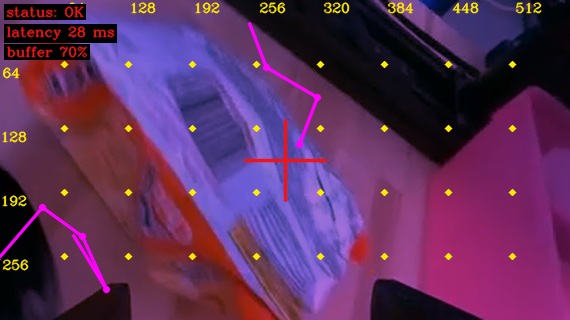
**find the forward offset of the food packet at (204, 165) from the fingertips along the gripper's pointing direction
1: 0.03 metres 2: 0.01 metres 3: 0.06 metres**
1

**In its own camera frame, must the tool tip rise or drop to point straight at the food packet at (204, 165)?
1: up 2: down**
1

